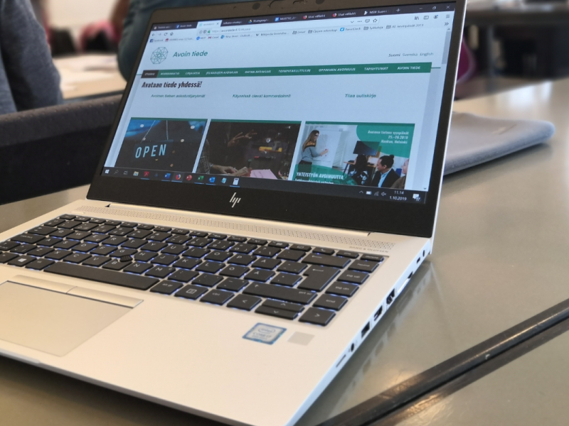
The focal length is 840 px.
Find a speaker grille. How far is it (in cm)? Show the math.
Position in the image: (244, 228)
Edge pixels: (80, 208), (392, 246)
Size in the image = sqrt((392 - 80)^2 + (246 - 208)^2) = 314 px
Real size ≈ 23.2 cm
Distance = focal length * real size / size in the image = 840 * 23.2 / 314 = 62.1 cm
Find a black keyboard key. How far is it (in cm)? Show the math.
Position in the image: (102, 275)
Edge pixels: (43, 269), (156, 282)
Size in the image = sqrt((156 - 43)^2 + (282 - 269)^2) = 114 px
Real size ≈ 7.8 cm
Distance = focal length * real size / size in the image = 840 * 7.8 / 114 = 57.5 cm
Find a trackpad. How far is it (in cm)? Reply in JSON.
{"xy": [34, 318], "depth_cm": 53.6}
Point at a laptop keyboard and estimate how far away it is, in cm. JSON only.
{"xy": [194, 265], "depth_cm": 58.0}
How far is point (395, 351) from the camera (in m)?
0.495
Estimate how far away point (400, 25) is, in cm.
65.7
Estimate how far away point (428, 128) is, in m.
0.613
